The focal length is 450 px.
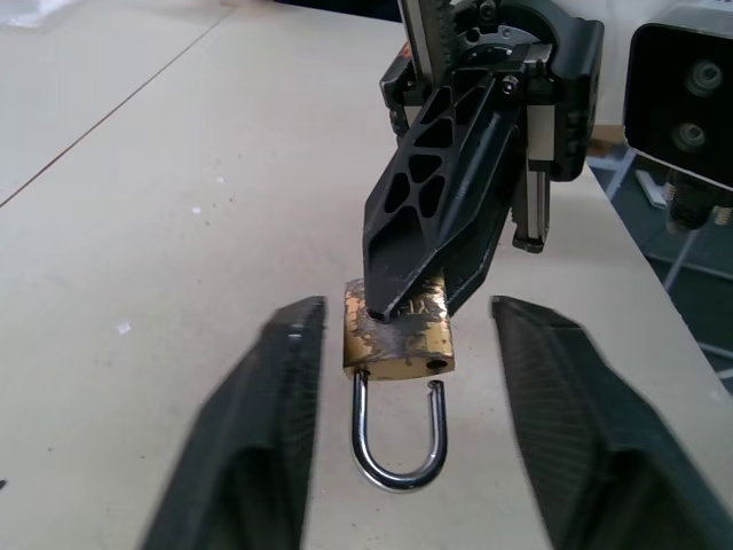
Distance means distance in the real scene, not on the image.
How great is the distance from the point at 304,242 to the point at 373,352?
0.172m

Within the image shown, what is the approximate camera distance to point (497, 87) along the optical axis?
11.9cm

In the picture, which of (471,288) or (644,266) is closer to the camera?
(471,288)

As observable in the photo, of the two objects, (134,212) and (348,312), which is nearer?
(348,312)

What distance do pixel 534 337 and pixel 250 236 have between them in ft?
0.648

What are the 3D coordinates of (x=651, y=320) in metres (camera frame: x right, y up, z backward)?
(0.157, -0.024, -0.247)

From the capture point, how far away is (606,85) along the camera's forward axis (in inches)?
5.36

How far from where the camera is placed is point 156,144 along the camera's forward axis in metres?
0.310

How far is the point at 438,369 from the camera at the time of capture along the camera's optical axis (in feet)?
0.311

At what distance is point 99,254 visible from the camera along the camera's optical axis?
22.8 cm

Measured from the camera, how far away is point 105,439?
16.1cm

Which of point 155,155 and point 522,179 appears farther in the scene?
point 155,155

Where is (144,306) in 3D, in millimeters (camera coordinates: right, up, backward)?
(-103, -14, -208)

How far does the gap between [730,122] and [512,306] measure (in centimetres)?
7.7

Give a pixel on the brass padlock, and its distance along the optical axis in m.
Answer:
(396,338), 0.093 m

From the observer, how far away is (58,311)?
0.199 metres

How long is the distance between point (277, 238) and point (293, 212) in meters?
0.027

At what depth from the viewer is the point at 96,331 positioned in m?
0.195
